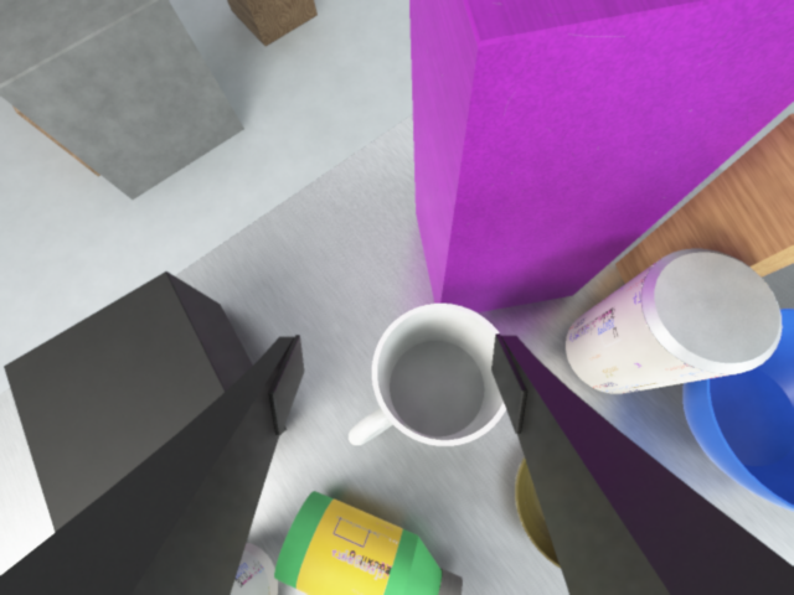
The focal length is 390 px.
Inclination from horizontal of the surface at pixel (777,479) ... 53 deg
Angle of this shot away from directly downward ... 19 deg
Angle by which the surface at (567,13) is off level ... 0 deg
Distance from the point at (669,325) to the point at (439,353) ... 16.0 centimeters
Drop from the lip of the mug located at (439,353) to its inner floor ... 9.0 centimeters
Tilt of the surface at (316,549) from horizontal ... 9 deg
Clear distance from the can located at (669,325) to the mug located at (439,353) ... 6.5 centimeters
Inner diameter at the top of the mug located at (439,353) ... 7.4 centimeters
